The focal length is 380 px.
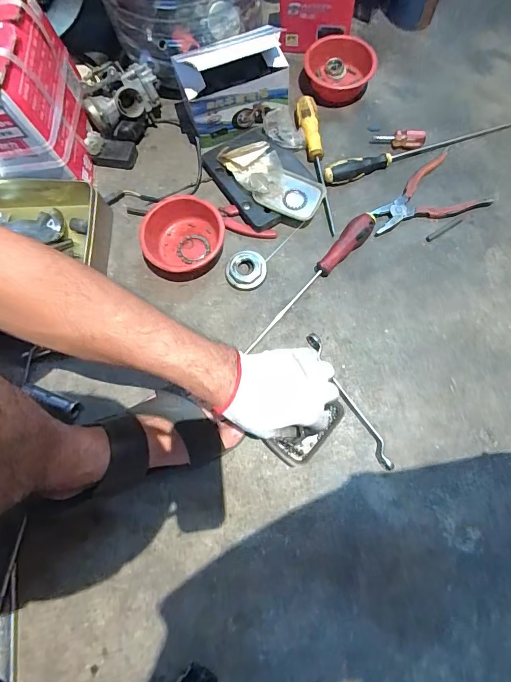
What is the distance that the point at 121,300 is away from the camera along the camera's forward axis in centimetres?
33.3

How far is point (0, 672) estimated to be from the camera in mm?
485

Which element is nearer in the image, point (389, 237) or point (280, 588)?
point (280, 588)

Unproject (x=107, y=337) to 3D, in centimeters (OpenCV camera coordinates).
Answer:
(-12.4, -0.5, 33.1)

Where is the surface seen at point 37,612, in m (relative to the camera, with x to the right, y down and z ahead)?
(-0.253, 0.313, 0.497)

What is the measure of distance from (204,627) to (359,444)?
27.6 cm

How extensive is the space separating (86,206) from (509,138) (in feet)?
2.34

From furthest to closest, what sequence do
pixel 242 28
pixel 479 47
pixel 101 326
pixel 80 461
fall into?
pixel 479 47 → pixel 242 28 → pixel 80 461 → pixel 101 326

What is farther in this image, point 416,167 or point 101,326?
point 416,167

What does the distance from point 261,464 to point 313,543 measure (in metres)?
0.11

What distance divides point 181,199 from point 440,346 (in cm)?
43.0

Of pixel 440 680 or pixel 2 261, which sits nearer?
pixel 2 261

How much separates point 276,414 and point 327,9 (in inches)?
25.78

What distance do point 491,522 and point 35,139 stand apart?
2.473 ft

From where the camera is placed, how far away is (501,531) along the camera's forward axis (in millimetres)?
478

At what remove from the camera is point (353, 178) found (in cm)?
58.4

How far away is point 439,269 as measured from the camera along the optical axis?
552 millimetres

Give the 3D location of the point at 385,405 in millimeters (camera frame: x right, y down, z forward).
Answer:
(176, 83, 514)

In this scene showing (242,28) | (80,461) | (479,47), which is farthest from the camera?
(479,47)

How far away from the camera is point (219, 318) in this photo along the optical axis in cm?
56.0

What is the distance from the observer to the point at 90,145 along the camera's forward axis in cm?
60.1

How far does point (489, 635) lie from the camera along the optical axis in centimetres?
45.9

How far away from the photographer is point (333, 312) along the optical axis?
21.64 inches
